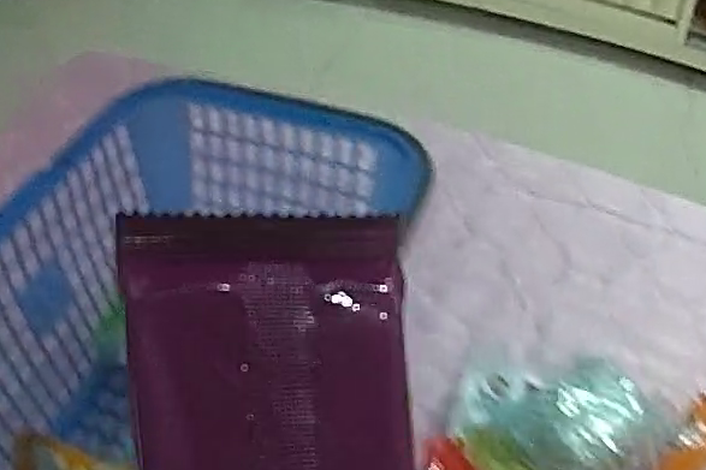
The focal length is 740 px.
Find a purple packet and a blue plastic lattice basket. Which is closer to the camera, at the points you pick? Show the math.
Purple packet: pixel (262, 328), depth: about 12.3 cm
Blue plastic lattice basket: pixel (9, 356), depth: about 34.2 cm
Depths: 12.3 < 34.2
Answer: purple packet
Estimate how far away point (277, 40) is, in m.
1.51
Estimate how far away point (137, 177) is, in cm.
40.7
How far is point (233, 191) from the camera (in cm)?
42.0
